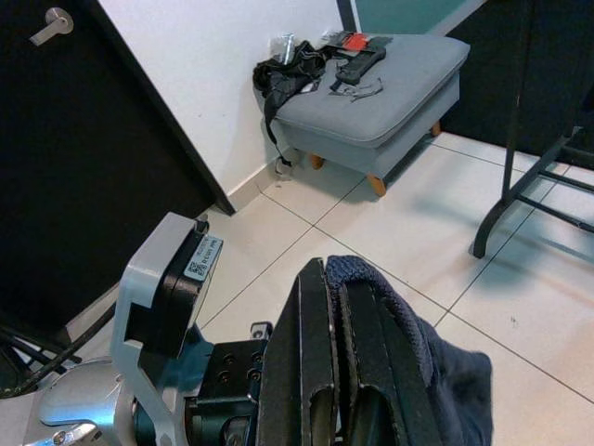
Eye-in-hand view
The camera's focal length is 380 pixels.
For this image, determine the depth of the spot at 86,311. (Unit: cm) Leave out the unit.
140.8
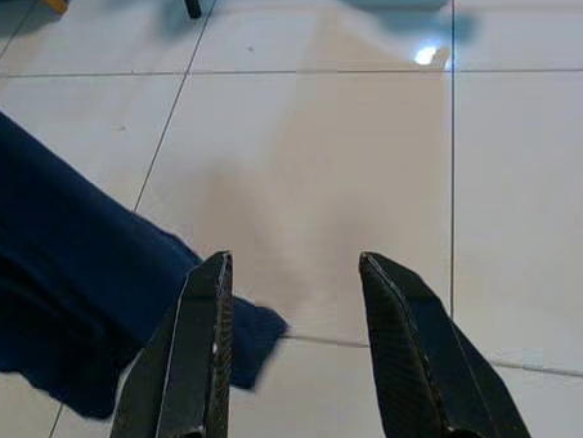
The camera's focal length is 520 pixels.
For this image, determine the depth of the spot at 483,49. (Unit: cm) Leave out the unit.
102.0
